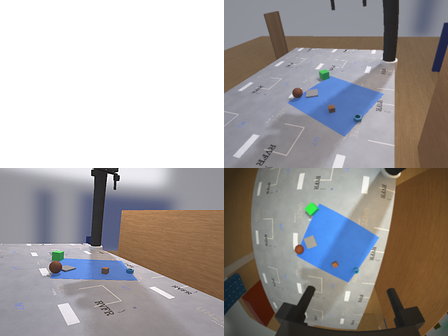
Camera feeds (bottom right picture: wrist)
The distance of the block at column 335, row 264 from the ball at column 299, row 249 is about 17 cm.
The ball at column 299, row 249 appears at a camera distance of 41 cm.
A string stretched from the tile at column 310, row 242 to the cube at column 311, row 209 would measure 14 cm.
